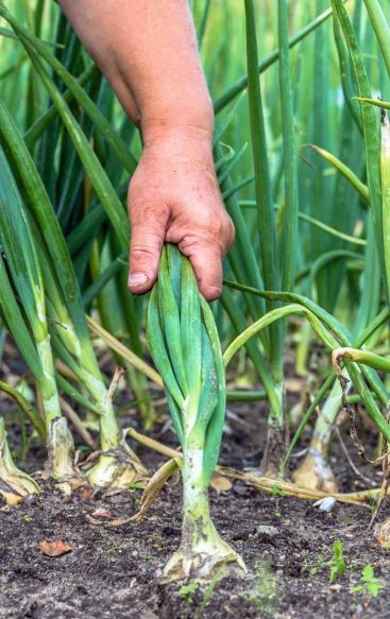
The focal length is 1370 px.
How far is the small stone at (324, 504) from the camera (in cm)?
121.0
